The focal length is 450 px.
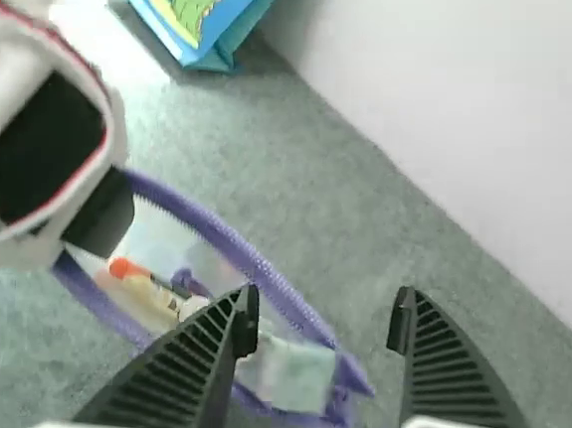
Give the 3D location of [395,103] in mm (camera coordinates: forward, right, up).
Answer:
(499, 121, 122)

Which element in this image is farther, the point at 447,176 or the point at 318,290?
the point at 447,176

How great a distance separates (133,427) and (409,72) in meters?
0.466

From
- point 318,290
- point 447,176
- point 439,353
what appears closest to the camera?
point 439,353

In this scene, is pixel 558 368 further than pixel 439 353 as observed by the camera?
Yes

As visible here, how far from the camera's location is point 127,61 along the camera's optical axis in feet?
1.633

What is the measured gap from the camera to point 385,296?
0.391 metres

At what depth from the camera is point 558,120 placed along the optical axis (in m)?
0.394

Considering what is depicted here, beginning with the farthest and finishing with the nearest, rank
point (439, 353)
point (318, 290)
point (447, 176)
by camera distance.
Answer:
point (447, 176)
point (318, 290)
point (439, 353)

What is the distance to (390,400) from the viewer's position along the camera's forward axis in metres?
0.333

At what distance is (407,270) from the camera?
1.367ft

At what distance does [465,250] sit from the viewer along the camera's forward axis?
0.453m

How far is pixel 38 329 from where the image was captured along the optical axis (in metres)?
0.297

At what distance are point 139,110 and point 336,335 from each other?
0.289 meters

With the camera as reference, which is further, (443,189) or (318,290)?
(443,189)

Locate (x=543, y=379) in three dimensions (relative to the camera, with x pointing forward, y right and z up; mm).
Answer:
(381, 214, -138)

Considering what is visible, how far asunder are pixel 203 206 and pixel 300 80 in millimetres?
251

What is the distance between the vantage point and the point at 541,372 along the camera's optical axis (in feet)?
1.264

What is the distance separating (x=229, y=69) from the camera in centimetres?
53.8

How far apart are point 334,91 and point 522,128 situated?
21.5 centimetres

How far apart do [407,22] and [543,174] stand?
0.198m

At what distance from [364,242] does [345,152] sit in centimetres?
12.3

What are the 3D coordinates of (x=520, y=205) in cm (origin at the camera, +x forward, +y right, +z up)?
(44.8, 23.1, 0.9)
